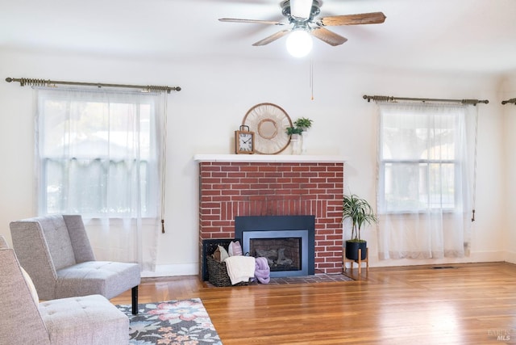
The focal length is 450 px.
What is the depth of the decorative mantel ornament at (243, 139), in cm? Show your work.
Edge pixels: (244, 124), (244, 154)
Physical span ~ 33.2 cm
Apparent span = 154 - 124 = 30 px
Depth = focal length * physical span / apparent span = 450 * 33.2 / 30 = 498.0 cm
